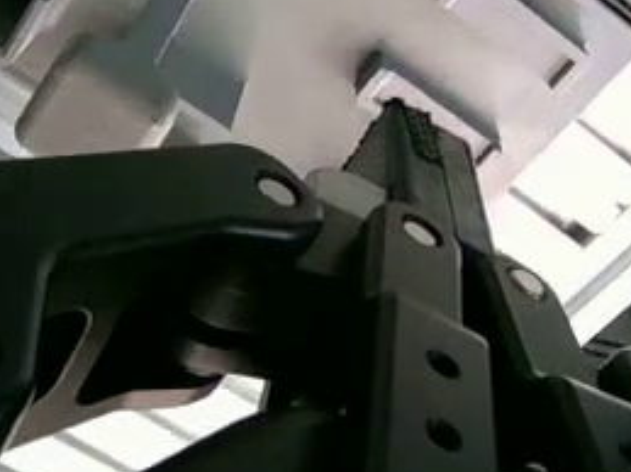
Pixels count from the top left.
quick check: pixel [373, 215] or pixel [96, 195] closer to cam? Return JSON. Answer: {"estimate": "pixel [96, 195]"}
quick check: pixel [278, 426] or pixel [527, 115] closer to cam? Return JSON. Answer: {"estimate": "pixel [278, 426]"}
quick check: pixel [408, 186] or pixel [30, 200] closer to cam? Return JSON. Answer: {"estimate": "pixel [30, 200]"}
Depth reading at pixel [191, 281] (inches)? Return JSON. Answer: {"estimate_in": 4.3}
